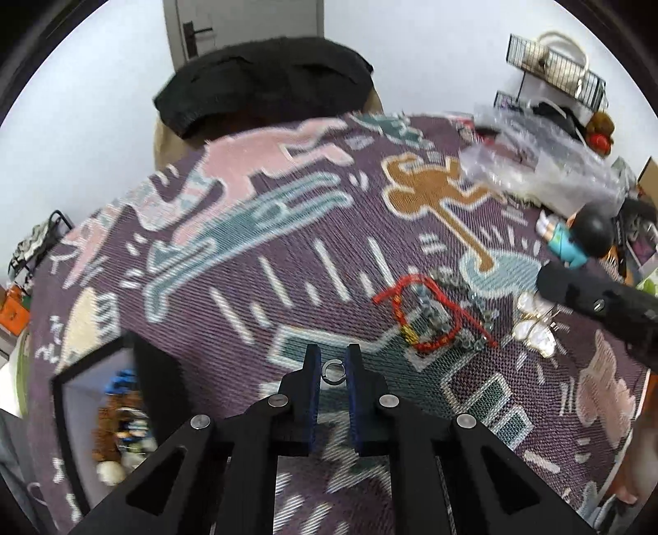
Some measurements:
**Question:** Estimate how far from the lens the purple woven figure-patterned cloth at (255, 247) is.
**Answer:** 21.5 centimeters

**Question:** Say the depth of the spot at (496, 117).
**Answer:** 25.2 centimeters

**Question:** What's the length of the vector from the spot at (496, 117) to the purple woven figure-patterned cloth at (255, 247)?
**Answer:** 37.9 centimeters

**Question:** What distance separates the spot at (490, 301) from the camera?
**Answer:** 18.5 centimeters

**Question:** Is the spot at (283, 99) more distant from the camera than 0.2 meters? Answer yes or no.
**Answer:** yes

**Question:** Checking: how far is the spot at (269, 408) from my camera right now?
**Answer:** 7.5 centimeters

